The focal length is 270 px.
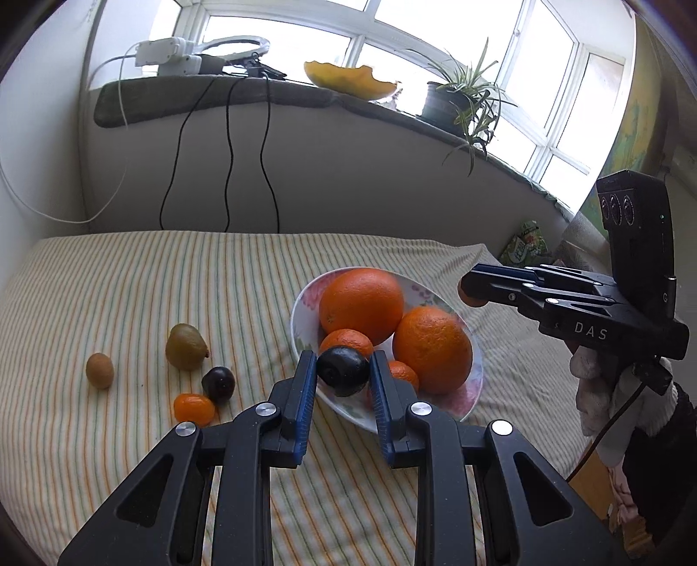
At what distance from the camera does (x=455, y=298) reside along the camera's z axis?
0.352 meters

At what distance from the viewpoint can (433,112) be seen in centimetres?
50.7

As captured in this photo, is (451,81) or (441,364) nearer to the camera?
(441,364)

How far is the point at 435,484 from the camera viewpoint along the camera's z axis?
0.158ft

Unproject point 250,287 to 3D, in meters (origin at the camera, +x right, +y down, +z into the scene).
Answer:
(-0.093, -0.001, 0.256)

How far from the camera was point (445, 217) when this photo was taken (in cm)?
64.2

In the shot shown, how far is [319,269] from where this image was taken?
30.8 centimetres

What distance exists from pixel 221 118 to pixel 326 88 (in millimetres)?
206

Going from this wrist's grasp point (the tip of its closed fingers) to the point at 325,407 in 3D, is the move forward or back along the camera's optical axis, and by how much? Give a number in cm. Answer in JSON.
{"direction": "forward", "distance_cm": 5.5}

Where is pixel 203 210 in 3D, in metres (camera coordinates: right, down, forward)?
(-0.248, -0.138, 0.416)

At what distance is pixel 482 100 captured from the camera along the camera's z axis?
389 millimetres

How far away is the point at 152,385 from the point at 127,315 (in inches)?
3.03

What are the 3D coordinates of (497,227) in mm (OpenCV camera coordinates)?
(495, -194, 741)

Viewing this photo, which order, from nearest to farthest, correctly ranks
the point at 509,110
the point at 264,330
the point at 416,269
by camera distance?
the point at 264,330 < the point at 416,269 < the point at 509,110

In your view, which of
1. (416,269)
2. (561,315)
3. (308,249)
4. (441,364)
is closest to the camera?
(561,315)

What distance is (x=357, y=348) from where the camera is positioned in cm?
16.7

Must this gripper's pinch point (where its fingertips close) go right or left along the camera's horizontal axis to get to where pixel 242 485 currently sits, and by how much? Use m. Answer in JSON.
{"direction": "left", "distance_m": 0.024}

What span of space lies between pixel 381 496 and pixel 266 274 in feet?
0.766

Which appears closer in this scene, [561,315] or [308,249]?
[561,315]

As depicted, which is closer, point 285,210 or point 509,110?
point 285,210

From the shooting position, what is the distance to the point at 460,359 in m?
0.175

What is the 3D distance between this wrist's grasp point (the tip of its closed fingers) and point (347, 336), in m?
0.043

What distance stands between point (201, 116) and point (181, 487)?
452mm

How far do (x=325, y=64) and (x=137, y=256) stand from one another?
422 millimetres

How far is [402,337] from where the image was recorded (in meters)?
0.193

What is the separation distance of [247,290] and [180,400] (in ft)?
0.440

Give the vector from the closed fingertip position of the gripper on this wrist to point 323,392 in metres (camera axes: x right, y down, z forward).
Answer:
(-0.012, 0.032, 0.031)
